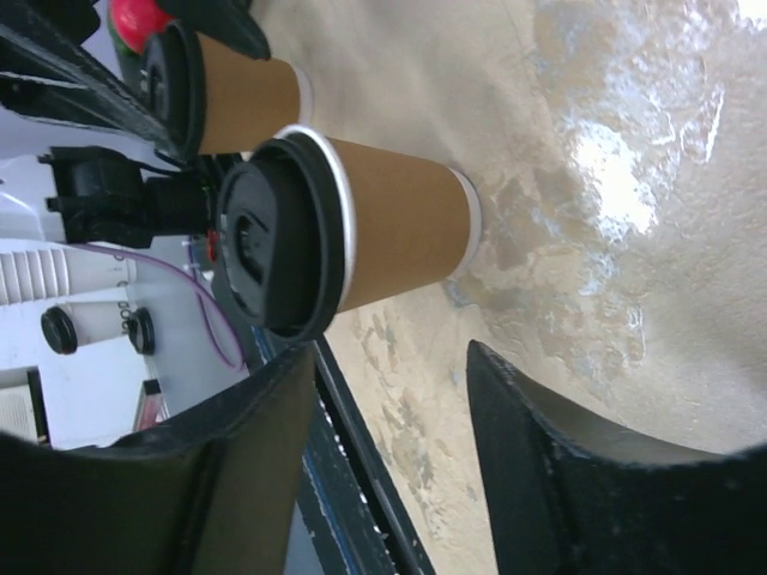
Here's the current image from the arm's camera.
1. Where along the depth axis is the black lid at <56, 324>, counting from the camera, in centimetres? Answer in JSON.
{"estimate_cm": 81.7}
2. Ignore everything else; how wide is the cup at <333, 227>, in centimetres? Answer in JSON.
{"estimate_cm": 7.9}
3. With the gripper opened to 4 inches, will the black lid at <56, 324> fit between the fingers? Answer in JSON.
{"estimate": true}
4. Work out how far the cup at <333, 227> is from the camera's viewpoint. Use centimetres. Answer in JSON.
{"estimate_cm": 17.4}
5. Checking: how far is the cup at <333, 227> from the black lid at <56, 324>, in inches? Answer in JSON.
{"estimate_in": 33.9}
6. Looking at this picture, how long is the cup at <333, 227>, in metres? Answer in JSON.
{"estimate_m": 0.119}
